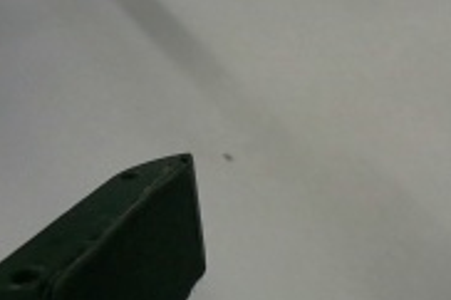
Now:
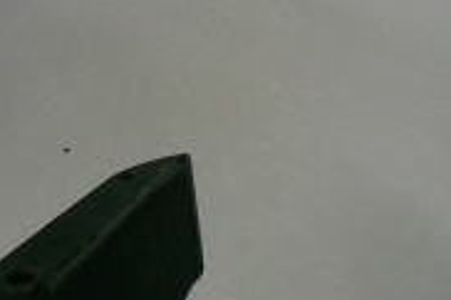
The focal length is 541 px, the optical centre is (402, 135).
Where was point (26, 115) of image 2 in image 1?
[178, 102]
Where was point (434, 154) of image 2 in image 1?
out of view
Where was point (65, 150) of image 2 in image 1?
[225, 155]
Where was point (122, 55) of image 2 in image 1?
[283, 46]
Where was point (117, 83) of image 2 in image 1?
[279, 80]
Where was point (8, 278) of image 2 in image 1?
on the gripper
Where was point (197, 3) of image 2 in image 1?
out of view
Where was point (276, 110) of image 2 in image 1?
out of view
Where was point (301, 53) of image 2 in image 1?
out of view
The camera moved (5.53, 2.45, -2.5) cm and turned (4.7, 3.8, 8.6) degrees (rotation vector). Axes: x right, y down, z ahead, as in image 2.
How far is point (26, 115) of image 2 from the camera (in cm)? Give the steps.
Same point in image 1: (178, 102)
Lens distortion: too large to triangulate
Depth ≈ 20.7 cm
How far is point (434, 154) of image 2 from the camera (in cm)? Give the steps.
Same point in image 1: out of view, so can't triangulate
Depth ≈ 16.6 cm
